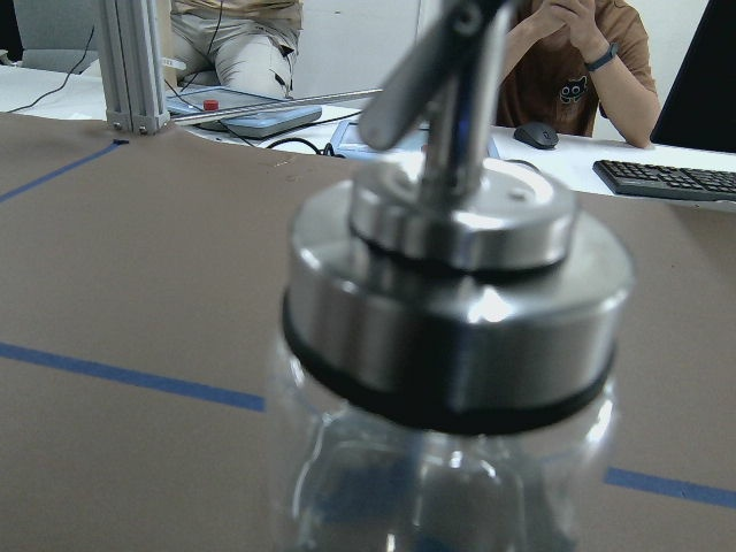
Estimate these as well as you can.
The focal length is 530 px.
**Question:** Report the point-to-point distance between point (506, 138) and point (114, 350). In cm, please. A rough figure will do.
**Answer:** 101

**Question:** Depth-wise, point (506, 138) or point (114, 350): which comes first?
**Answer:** point (114, 350)

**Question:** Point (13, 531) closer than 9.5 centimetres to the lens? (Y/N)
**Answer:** N

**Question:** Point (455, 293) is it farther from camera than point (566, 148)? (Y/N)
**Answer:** N

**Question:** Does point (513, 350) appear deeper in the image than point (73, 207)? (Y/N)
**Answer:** N

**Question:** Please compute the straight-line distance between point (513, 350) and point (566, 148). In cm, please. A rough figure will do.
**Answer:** 112

